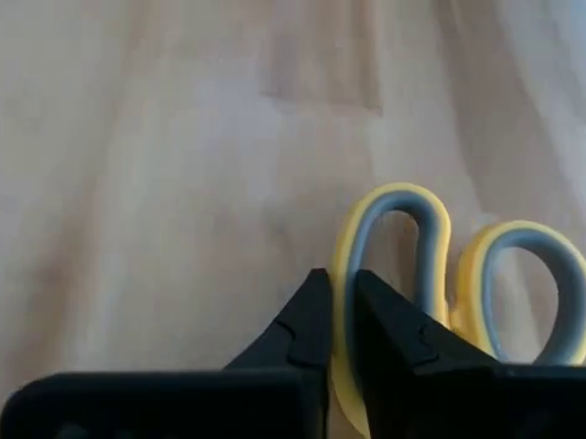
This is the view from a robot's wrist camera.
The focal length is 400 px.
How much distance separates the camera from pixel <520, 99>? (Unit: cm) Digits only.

16.6

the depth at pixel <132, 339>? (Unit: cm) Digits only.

10.3

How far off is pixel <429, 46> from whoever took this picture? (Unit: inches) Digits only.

6.8

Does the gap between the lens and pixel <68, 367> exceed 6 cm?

yes

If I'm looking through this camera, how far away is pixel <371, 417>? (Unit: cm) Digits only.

7.7

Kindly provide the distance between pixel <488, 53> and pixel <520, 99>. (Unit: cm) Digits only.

2.8

